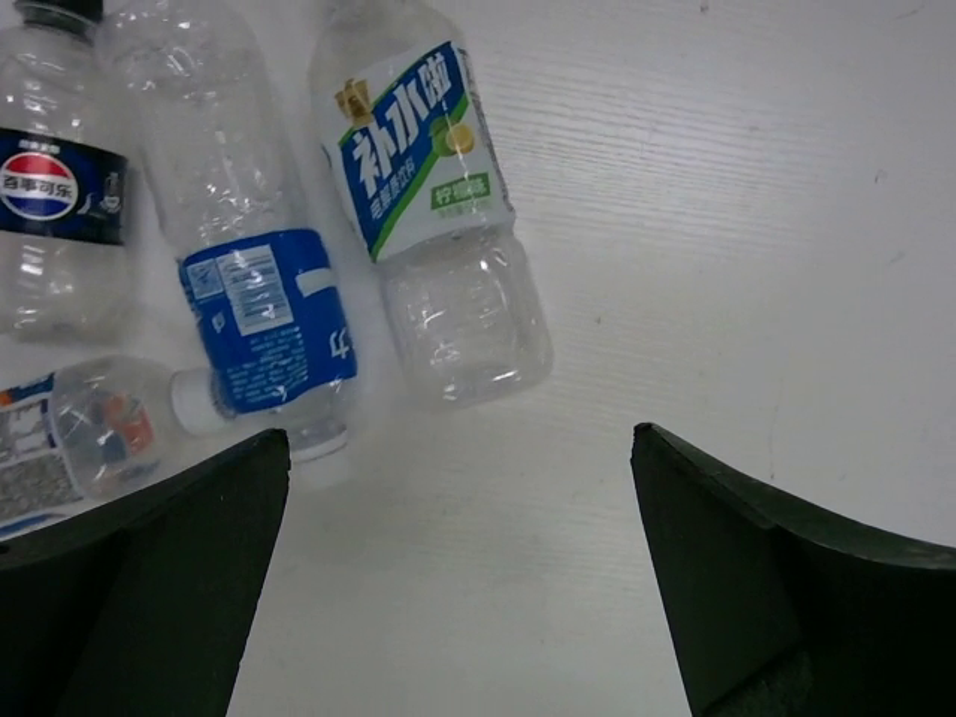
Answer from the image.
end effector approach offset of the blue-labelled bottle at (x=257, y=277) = 10 cm
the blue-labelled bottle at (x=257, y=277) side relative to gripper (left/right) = left
